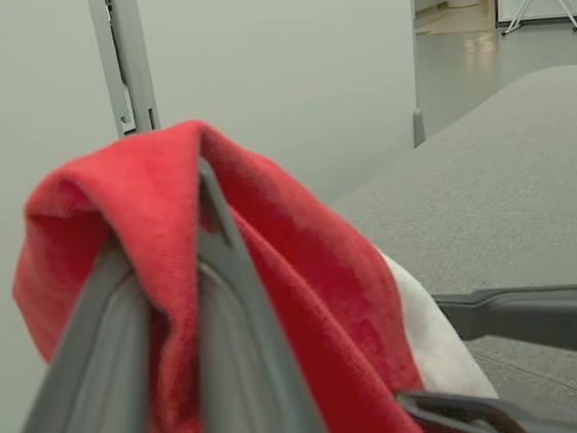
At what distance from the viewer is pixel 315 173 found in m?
1.110

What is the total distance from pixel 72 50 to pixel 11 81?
0.098 m

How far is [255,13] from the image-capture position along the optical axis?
2.872 feet

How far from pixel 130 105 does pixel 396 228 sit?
15.53 inches

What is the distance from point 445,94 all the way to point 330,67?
5.323 ft

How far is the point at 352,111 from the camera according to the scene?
118.8 cm

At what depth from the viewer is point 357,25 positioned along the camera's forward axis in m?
1.149

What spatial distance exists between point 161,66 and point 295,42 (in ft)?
1.111

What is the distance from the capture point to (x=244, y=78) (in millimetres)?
884

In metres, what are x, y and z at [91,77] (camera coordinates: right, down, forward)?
(-0.263, -0.187, 0.640)

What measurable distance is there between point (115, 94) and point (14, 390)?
42.6 cm

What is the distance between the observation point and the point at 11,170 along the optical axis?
57.2cm

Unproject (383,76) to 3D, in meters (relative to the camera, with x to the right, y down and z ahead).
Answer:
(0.225, -0.337, 1.279)

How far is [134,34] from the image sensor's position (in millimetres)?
685

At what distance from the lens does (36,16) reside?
55.7 centimetres

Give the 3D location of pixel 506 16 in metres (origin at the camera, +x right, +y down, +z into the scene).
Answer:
(1.450, -1.351, 3.693)

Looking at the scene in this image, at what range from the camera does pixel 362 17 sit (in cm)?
115.9
